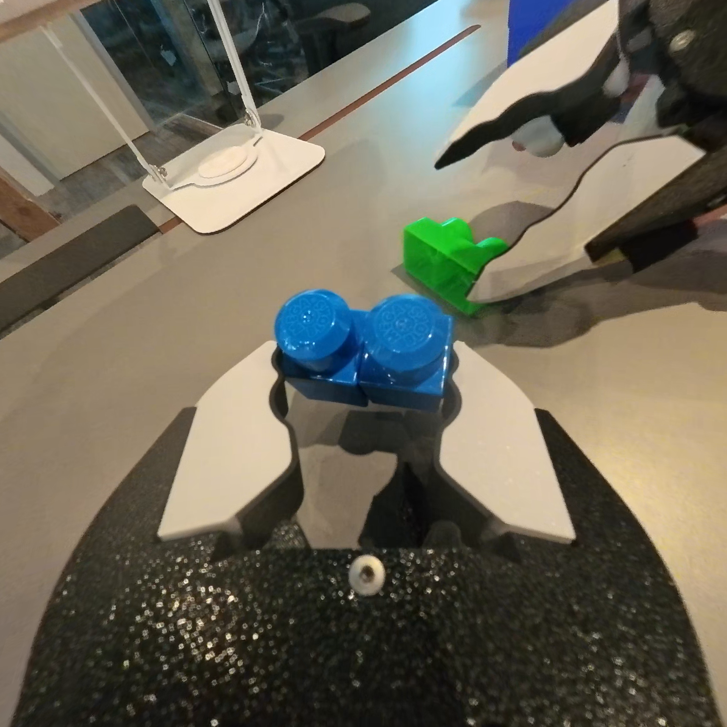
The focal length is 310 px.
sensor-to-point at x=3, y=46 distance: 211.1 cm.
sensor-to-point at x=136, y=267 distance: 30.0 cm.
sensor-to-point at x=670, y=66 distance: 11.2 cm.
sensor-to-point at x=158, y=117 distance: 289.5 cm.
